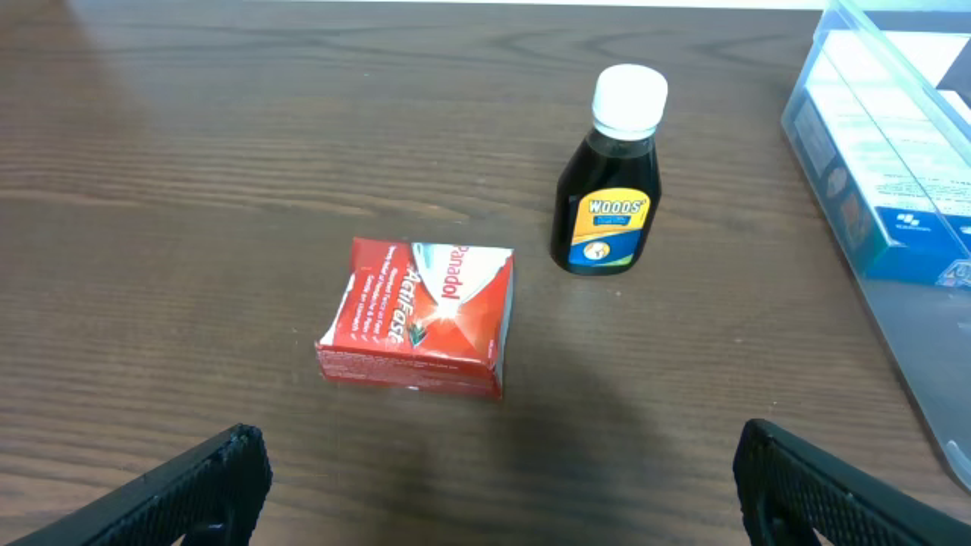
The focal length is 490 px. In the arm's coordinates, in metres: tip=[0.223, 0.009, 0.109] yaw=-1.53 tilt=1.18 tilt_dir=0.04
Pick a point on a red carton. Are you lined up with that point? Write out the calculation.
Red carton: at (416, 334)
Where the gripper would land, going straight down: below the picture
Gap right in the picture ~ -0.032 m
Gap up in the picture ~ 0.086 m
Picture right, in the arm's axes = (cos(yaw), sin(yaw)) = (cos(-1.53), sin(-1.53)) = (0.041, -0.999)
Picture up, in the arm's axes = (-sin(yaw), cos(yaw)) = (0.999, 0.041)
Move = gap right * picture right + gap up * picture up = -0.032 * (0.041, -0.999) + 0.086 * (0.999, 0.041) = (0.085, 0.035) m
Goal = tip + move = (0.223, 0.009) + (0.085, 0.035) = (0.308, 0.044) m
Distance to move = sqrt(0.085**2 + 0.035**2) = 0.092 m
Lined up (within 0.02 m)? 0.092 >= 0.02, so no
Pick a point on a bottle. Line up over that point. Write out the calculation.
Bottle: at (609, 190)
Where the gripper would land, going straight down: below the picture
Gap right in the picture ~ 0.057 m
Gap up in the picture ~ 0.148 m
Picture right, in the arm's axes = (cos(yaw), sin(yaw)) = (cos(-1.53), sin(-1.53)) = (0.041, -0.999)
Picture up, in the arm's axes = (-sin(yaw), cos(yaw)) = (0.999, 0.041)
Move = gap right * picture right + gap up * picture up = 0.057 * (0.041, -0.999) + 0.148 * (0.999, 0.041) = (0.150, -0.051) m
Goal = tip + move = (0.223, 0.009) + (0.150, -0.051) = (0.373, -0.042) m
Distance to move = sqrt(0.150**2 + (-0.051)**2) = 0.158 m
Lined up to begin with (within 0.02 m)? 0.158 >= 0.02, so no
